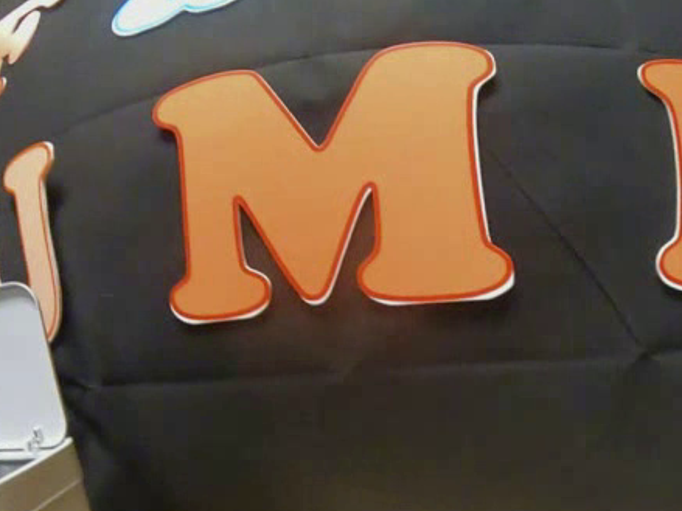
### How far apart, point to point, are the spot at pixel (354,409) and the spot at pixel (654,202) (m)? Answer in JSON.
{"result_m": 0.396}

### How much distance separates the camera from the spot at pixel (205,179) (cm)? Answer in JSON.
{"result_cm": 51.2}

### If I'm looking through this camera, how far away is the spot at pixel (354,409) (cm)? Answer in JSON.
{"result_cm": 49.6}

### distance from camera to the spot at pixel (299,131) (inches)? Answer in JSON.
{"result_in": 19.4}

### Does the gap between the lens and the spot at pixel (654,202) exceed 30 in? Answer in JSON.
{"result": false}

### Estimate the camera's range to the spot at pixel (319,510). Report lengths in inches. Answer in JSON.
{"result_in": 20.3}

